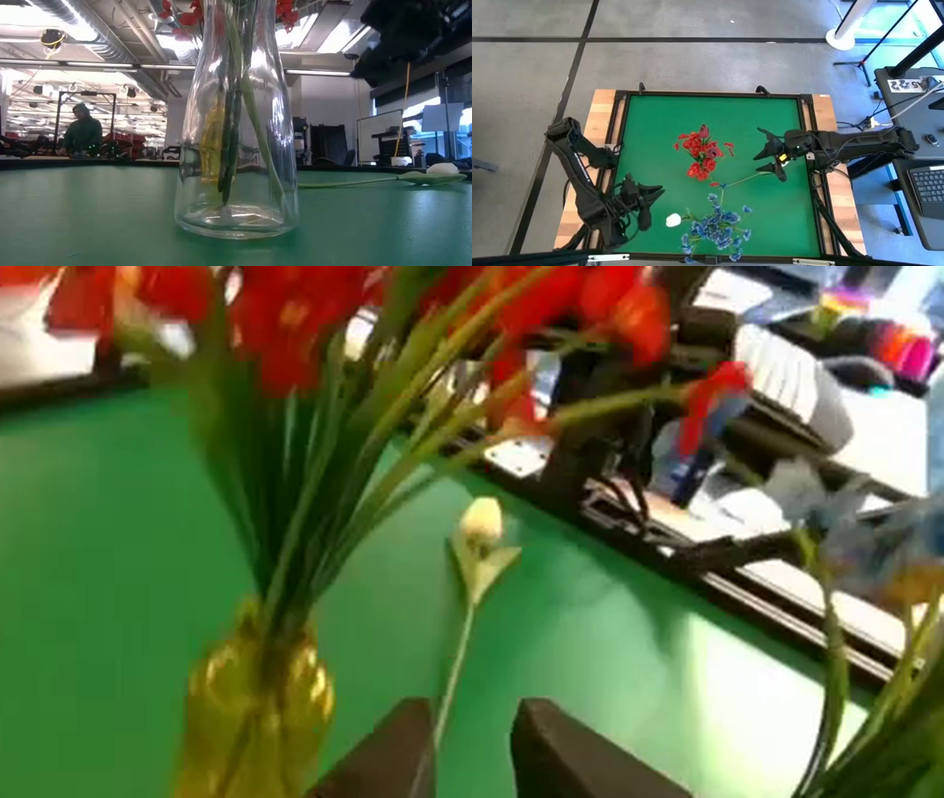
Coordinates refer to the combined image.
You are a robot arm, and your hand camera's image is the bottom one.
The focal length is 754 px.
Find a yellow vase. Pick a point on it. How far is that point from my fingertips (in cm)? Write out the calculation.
Where the fingertips would meet: at (450, 732), depth ≈ 11.0 cm
Yellow vase: at (249, 729), depth ≈ 31.6 cm
Ahead = object depth - fingertip depth = 31.6 - 11.0 = 20.6 cm
Right of the fingertips ≈ -6.5 cm
Down from the fingertips ≈ 3.5 cm
Distance = √(ahead² + right² + down²) = √(20.6² + (-6.5)² + 3.5²) = 21.9 cm
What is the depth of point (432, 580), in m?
0.602
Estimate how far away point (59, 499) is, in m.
0.548
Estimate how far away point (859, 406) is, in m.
1.152
